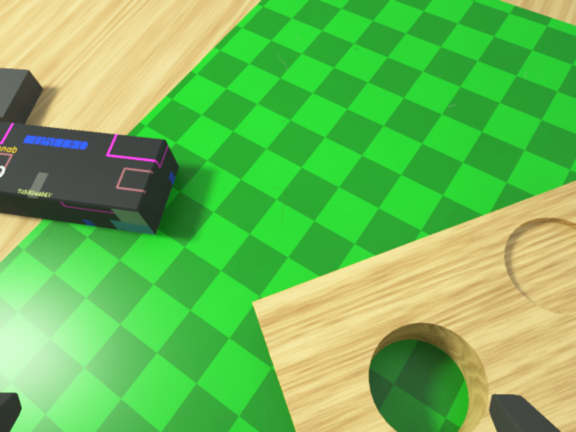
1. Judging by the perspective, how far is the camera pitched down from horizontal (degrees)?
62°
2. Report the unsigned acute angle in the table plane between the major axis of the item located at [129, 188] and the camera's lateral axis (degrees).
11°
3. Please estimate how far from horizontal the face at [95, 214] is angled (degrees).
90°
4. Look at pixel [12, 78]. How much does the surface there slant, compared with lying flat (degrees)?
0°
